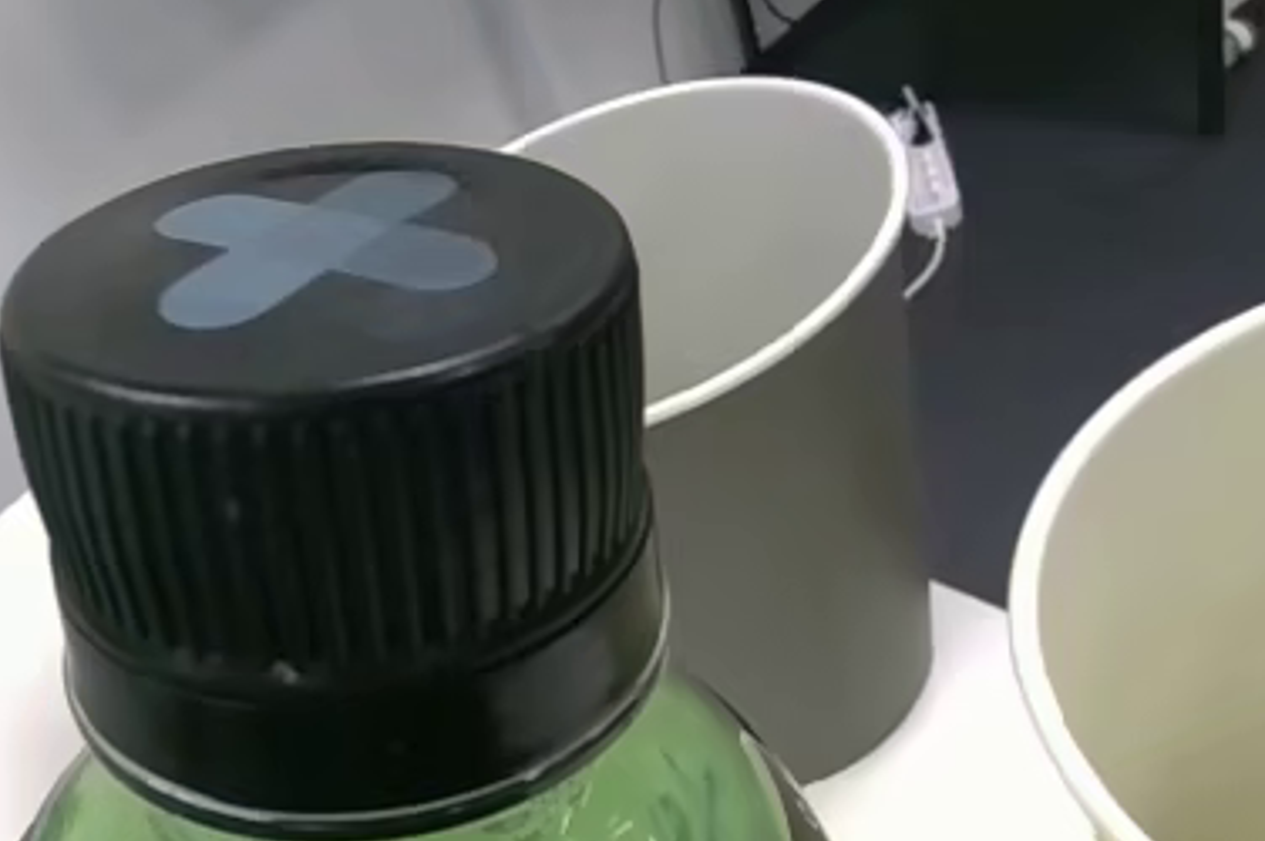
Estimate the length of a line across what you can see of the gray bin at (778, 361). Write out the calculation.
Physical span ≈ 27.2 cm
Opposite edges: (689, 87), (894, 731)
Span in the image = √((894 − 689)² + (731 − 87)²) = 676 px
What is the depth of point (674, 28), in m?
2.383
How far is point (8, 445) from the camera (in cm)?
183.9
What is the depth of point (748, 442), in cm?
40.3
